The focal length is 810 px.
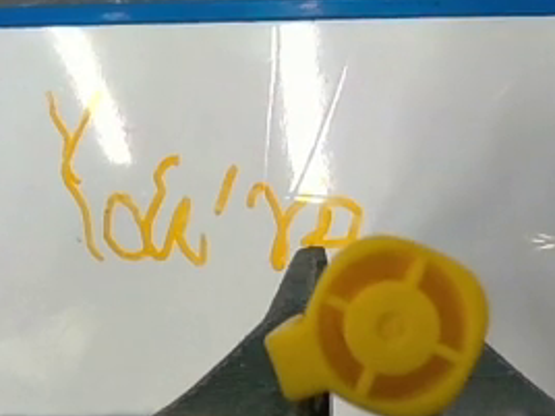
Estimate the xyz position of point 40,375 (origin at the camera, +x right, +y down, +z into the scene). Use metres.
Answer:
(-0.076, 0.055, 0.277)

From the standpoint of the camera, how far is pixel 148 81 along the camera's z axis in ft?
0.755

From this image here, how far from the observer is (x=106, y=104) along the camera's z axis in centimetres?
23.8

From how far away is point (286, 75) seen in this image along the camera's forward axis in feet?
0.697

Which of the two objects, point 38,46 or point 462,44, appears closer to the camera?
point 462,44

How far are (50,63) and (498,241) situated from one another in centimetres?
13.7

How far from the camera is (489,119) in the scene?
0.194 m

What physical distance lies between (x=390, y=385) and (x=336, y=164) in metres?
0.140

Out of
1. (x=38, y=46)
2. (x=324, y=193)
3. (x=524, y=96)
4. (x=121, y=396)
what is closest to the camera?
(x=524, y=96)

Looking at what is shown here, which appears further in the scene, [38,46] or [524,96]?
[38,46]

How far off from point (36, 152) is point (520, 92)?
14.5cm

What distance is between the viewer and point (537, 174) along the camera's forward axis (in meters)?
0.193

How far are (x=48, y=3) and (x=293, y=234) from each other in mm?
281

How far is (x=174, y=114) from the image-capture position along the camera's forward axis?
0.230 m

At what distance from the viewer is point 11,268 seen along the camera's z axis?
0.882ft

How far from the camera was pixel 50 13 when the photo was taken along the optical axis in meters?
0.237

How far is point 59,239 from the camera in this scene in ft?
0.847

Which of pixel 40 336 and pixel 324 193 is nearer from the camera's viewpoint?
pixel 324 193

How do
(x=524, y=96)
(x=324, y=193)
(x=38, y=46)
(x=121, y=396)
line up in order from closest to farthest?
1. (x=524, y=96)
2. (x=324, y=193)
3. (x=38, y=46)
4. (x=121, y=396)

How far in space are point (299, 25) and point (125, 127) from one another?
6.2cm

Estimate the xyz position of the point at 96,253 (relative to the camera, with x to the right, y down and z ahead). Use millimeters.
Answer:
(-54, 14, 254)

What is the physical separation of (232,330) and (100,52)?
0.289 ft

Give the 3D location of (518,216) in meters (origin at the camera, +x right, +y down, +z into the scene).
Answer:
(0.061, 0.002, 0.198)
